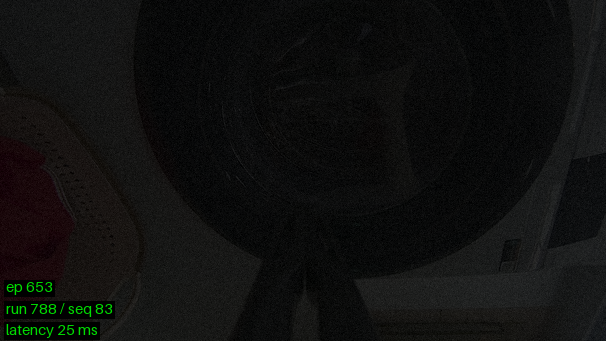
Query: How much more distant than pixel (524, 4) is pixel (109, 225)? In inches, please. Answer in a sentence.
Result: It's 6.7 inches deeper.
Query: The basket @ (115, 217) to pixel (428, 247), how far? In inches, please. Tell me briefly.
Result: Straight line: 15.8 inches.
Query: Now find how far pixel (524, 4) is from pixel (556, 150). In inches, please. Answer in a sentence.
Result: That's roughly 6.4 inches.
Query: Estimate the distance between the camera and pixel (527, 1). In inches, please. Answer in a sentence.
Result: It's 9.6 inches away.
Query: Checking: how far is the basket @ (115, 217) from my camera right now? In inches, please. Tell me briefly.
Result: Somewhere near 16.2 inches.
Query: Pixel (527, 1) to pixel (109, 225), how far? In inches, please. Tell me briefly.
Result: roughly 20.8 inches
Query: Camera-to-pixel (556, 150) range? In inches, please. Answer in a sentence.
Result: I'd estimate 12.5 inches.
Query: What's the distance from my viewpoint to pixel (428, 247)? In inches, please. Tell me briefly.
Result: Approximately 14.1 inches.
